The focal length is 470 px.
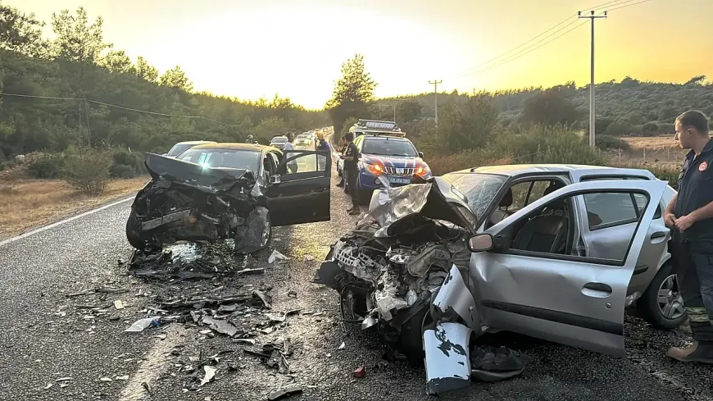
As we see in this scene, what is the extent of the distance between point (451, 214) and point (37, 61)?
39.0 m

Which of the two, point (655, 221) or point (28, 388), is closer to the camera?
point (28, 388)

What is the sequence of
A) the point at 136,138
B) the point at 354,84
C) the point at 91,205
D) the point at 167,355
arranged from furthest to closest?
the point at 354,84 > the point at 136,138 > the point at 91,205 > the point at 167,355

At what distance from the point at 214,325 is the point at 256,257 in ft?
8.65

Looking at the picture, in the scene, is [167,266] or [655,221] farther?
[167,266]

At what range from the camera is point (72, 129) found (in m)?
33.7

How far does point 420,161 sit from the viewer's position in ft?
41.4

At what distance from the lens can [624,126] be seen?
50.3 meters

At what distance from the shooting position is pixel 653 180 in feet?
11.9

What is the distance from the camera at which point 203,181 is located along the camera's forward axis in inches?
263

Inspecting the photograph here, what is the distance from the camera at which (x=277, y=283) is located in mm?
5875

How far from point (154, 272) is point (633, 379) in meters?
5.38

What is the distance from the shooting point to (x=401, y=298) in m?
3.61

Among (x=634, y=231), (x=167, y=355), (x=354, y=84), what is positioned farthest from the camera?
(x=354, y=84)

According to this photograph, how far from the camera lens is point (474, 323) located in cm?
341

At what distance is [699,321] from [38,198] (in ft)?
59.0

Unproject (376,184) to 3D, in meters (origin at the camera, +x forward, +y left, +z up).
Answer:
(11.76, -0.50, 0.41)

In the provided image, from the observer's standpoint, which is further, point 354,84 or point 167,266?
point 354,84

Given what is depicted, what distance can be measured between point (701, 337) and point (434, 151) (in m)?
22.0

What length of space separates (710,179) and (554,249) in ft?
4.02

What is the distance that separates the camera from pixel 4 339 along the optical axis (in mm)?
4129

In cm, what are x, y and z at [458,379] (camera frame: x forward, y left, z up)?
(300, -65, -114)

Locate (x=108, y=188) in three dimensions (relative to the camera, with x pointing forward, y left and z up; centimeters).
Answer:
(1838, 967, 48)
